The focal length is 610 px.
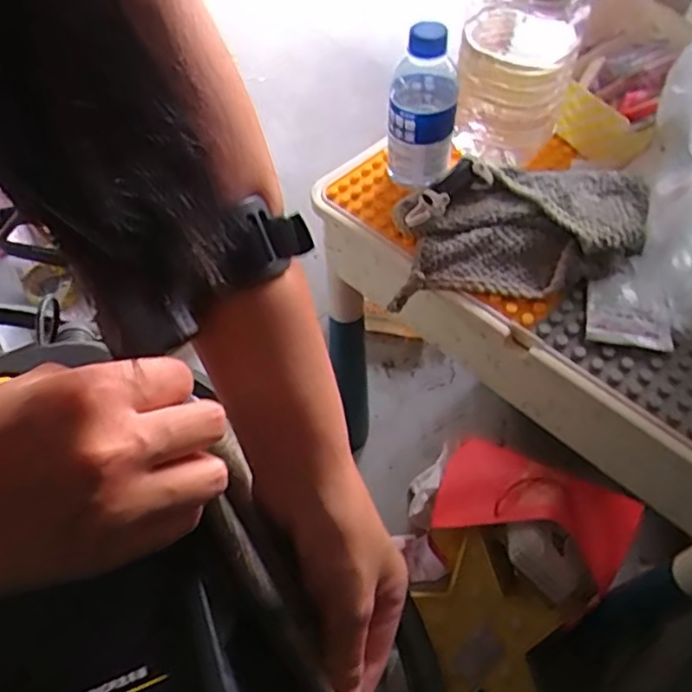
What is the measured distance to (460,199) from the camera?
1.786 ft

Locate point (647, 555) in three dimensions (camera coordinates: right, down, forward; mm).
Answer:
(422, 294, 853)

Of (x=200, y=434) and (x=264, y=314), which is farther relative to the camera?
(x=264, y=314)

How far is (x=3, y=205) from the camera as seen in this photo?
1.098 metres

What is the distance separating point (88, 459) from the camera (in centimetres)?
20.9

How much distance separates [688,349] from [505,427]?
45.7 centimetres

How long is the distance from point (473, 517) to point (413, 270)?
1.172ft

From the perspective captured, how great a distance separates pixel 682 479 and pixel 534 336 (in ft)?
0.490

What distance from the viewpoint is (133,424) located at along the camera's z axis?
221 mm

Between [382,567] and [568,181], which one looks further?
[568,181]

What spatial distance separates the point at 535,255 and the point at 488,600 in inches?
17.69

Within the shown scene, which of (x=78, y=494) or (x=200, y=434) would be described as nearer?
(x=78, y=494)

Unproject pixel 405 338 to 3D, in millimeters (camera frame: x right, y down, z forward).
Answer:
(104, -13, 1064)

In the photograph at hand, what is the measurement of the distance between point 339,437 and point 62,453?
0.125 meters

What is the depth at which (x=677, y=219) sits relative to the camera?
50.3 centimetres

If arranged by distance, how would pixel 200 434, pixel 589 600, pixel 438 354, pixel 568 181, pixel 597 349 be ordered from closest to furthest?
1. pixel 200 434
2. pixel 597 349
3. pixel 568 181
4. pixel 589 600
5. pixel 438 354

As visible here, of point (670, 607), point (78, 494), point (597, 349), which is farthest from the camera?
point (670, 607)

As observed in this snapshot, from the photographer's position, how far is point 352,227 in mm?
578

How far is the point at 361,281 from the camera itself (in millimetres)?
637

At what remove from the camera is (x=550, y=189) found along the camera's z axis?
52.5cm

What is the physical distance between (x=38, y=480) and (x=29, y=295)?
38.99 inches

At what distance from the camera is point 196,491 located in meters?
0.237

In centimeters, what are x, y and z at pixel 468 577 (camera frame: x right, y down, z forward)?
(15.4, 28.9, 76.2)
